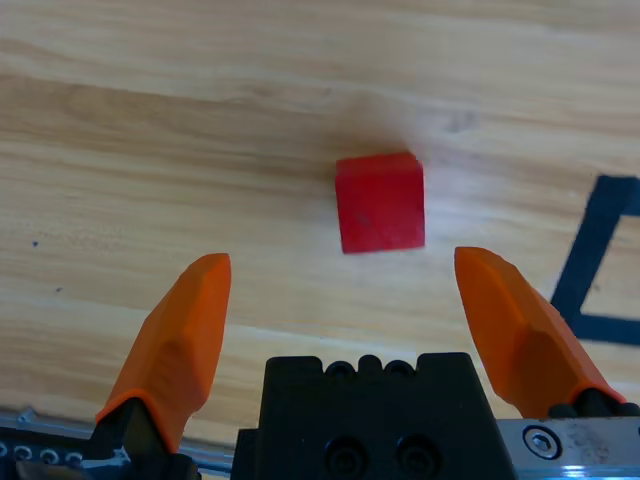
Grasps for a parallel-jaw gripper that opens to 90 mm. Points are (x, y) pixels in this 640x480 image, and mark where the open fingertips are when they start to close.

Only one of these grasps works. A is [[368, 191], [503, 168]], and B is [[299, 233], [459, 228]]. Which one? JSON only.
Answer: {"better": "B", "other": "finger_hits_object"}

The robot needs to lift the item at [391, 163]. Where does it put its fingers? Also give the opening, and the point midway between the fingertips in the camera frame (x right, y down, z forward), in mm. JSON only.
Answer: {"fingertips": [[319, 202], [436, 190]], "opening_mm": 62, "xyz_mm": [31, -25, 209]}

